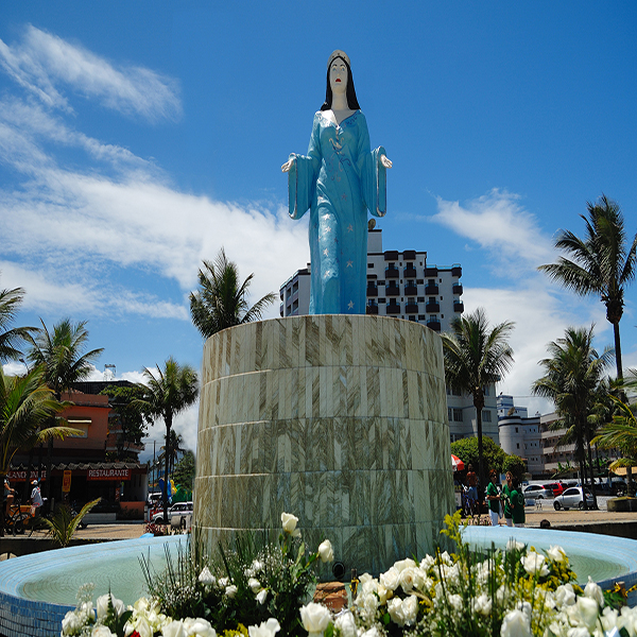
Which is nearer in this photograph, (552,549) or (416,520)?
(552,549)

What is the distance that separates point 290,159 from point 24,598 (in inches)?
286

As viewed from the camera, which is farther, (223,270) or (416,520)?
(223,270)

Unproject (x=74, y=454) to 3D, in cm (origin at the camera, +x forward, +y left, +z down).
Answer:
(3547, 1492, 835)

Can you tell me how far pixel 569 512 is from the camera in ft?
93.8

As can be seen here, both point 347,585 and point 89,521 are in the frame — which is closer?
point 347,585

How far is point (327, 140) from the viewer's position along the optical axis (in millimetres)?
9680

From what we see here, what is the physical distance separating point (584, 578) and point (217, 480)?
430 centimetres

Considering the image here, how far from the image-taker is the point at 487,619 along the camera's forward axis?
99.0 inches

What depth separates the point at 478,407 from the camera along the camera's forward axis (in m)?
27.7

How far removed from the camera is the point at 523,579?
9.04 feet

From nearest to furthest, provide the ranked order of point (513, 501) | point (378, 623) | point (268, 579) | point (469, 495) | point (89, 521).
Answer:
point (378, 623)
point (268, 579)
point (513, 501)
point (469, 495)
point (89, 521)

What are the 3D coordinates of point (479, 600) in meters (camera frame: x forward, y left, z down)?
(2.50, -0.69, 1.21)

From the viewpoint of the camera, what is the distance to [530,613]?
2.39 m

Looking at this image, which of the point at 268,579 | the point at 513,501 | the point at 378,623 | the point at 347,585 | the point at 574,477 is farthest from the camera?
the point at 574,477

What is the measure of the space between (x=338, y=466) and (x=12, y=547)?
1224cm

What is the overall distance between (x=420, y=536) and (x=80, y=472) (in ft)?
104

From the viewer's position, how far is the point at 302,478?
21.6ft

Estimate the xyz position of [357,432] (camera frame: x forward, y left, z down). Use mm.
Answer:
(6719, -449, 1324)

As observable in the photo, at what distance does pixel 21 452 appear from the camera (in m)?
35.5

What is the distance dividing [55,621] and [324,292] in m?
5.55

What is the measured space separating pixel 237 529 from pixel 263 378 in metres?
1.78

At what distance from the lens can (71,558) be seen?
882cm
